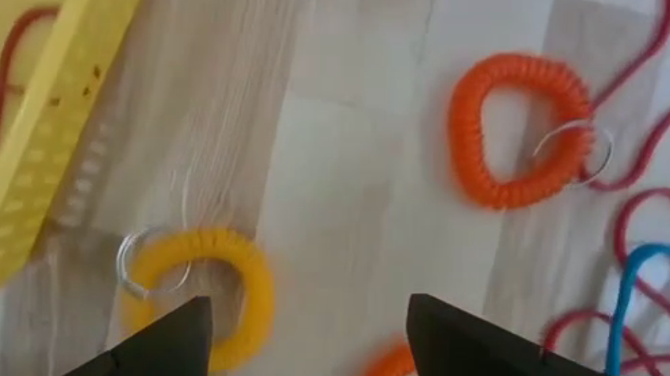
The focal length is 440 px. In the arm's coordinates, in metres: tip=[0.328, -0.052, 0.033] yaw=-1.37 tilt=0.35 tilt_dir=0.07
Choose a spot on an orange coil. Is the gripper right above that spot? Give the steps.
Orange coil: at (542, 76)
Spot straight below the gripper: (299, 292)
Offset right in the picture ≈ 0.086 m
Offset up in the picture ≈ 0.075 m
Picture right, in the arm's axes = (cos(yaw), sin(yaw)) = (cos(-1.37), sin(-1.37)) = (0.199, -0.980)
Picture up, in the arm's axes = (-sin(yaw), cos(yaw)) = (0.980, 0.199)
Move = offset right × picture right + offset up × picture up = 0.086 × (0.199, -0.980) + 0.075 × (0.980, 0.199) = (0.091, -0.069) m
Goal = tip + move = (0.328, -0.052) + (0.091, -0.069) = (0.419, -0.121) m
Distance to move = √(0.091² + (-0.069)²) = 0.114 m
Lined up (within 0.02 m)? 0.114 ≥ 0.02, so no
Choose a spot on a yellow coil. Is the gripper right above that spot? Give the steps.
Yellow coil: at (221, 245)
Spot straight below the gripper: (299, 292)
Offset right in the picture ≈ -0.026 m
Offset up in the picture ≈ 0.017 m
Picture right, in the arm's axes = (cos(yaw), sin(yaw)) = (cos(-1.37), sin(-1.37)) = (0.199, -0.980)
Picture up, in the arm's axes = (-sin(yaw), cos(yaw)) = (0.980, 0.199)
Move = offset right × picture right + offset up × picture up = -0.026 × (0.199, -0.980) + 0.017 × (0.980, 0.199) = (0.011, 0.029) m
Goal = tip + move = (0.328, -0.052) + (0.011, 0.029) = (0.339, -0.023) m
Distance to move = √(0.011² + 0.029²) = 0.031 m
Lined up (within 0.02 m)? 0.031 ≥ 0.02, so no
